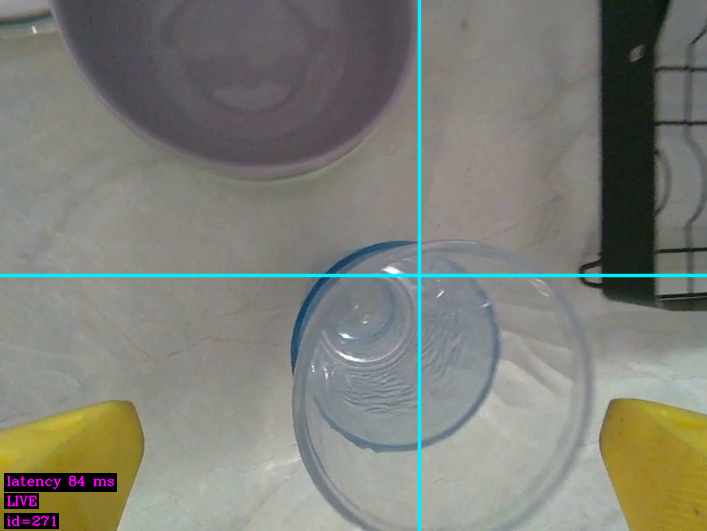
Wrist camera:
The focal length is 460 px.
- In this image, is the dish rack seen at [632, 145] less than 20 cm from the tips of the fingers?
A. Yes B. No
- B
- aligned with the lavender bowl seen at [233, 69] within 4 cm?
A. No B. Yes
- A
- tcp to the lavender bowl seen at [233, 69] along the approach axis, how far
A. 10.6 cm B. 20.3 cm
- B
